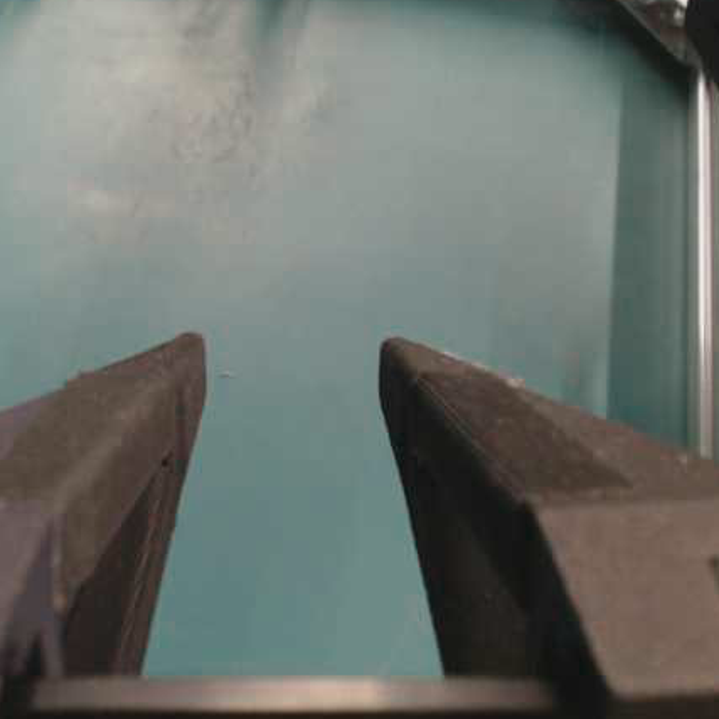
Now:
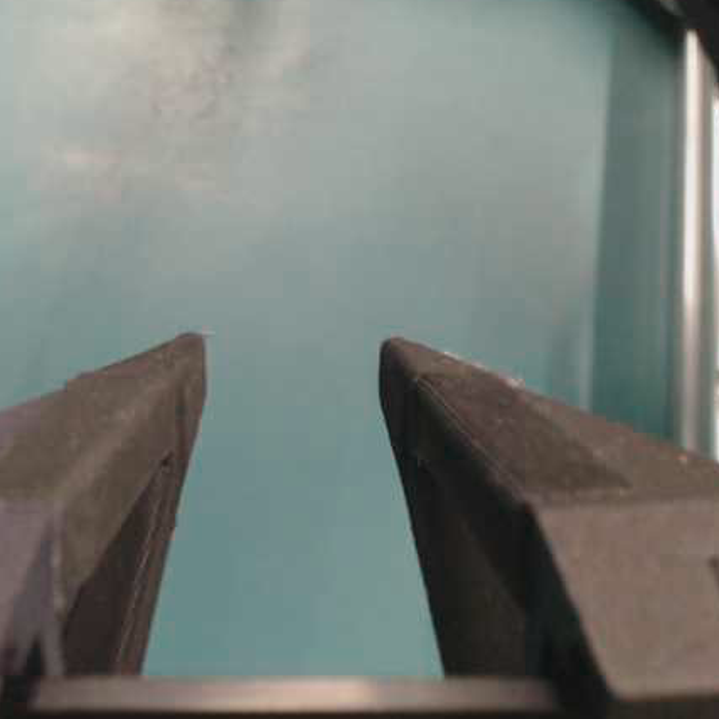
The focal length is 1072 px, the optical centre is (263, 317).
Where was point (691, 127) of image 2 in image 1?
[702, 168]
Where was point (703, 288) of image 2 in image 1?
[717, 325]
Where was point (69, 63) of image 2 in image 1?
[91, 106]
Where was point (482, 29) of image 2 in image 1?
[494, 74]
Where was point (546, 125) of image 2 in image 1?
[559, 166]
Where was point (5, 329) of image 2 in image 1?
[27, 365]
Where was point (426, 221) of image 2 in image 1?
[442, 260]
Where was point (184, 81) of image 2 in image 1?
[203, 124]
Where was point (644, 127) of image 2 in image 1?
[655, 168]
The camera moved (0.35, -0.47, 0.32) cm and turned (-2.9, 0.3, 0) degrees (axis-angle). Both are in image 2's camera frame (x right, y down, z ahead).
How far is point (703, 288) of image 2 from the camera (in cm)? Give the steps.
In image 1: (717, 325)
Lens distortion: small
Without the rotation = (717, 325) rotated by (2.9, -0.3, 0) degrees = (711, 271)
Disparity in y = 271 - 288 = -17 px
Pixels from centre = 271 - 317 = -46 px
Depth = (focal length · move down - pixels from centre · move ahead) / disparity = (1072 · (-0.47) - (-46) · 0.32) / (-17) = (-503.84 - (-14.72)) / (-17) = -489.12 / (-17) = 28.8 cm
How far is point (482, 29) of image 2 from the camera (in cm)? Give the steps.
In image 1: (494, 74)
Lens distortion: small
Without the rotation = (494, 74) rotated by (2.9, -0.3, 0) degrees = (491, 17)
Disparity in y = 17 - 29 = -12 px
Pixels from centre = 17 - 317 = -300 px
Depth = (focal length · move down - pixels from centre · move ahead) / disparity = (1072 · (-0.47) - (-300) · 0.32) / (-12) = (-503.84 - (-96)) / (-12) = -407.84 / (-12) = 34.0 cm
